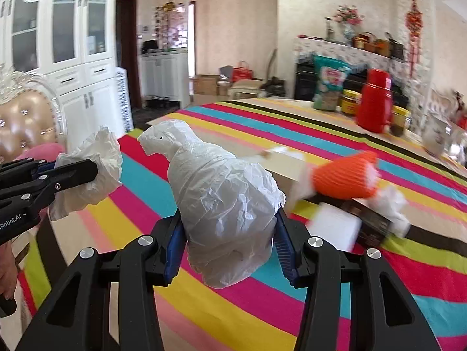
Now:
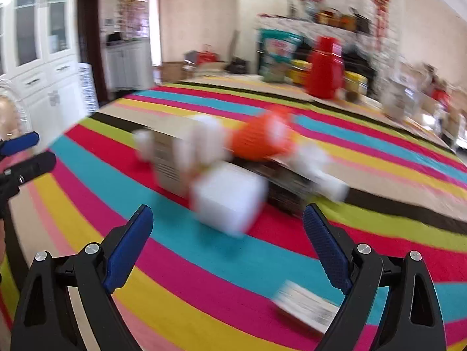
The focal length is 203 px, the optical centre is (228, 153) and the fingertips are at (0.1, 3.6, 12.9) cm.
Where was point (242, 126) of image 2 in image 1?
[323, 162]
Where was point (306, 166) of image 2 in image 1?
[391, 209]
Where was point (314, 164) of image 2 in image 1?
[394, 207]
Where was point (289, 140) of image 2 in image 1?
[376, 184]
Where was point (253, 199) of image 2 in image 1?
[352, 239]
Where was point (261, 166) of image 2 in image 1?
[345, 204]
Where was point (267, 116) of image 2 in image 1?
[362, 161]
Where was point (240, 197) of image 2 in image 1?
[346, 238]
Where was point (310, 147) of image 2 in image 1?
[392, 191]
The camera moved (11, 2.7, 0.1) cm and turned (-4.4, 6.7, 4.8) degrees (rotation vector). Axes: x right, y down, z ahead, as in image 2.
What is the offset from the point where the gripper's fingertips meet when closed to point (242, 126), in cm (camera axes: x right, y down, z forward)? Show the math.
Same point in image 1: (323, 162)
Lens distortion: too large to triangulate
Estimated depth ~ 32.0 cm
Right of the camera = (x - centre x) * depth / focal length = (242 - 228) * 32.0 / 203 = 2.2 cm
Down from the camera = (y - centre y) * depth / focal length = (126 - 153) * 32.0 / 203 = -4.3 cm
From the fingertips = (right, down, depth) - fingertips = (2.2, -4.3, 32.0) - (0.1, 3.6, 12.9) = (2.1, -7.9, 19.1) cm
Would the fingertips close on that exact spot? no
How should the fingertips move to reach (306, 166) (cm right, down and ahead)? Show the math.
Same point in image 1: (391, 209)
Lens distortion: too large to triangulate
Estimated depth ~ 24.5 cm
Right of the camera ~ 10.0 cm
Down from the camera ~ 1.7 cm
From the fingertips = (right, down, depth) - fingertips = (10.0, 1.7, 24.5) - (0.1, 3.6, 12.9) = (9.9, -1.9, 11.6) cm
Would the fingertips close on that exact spot? no
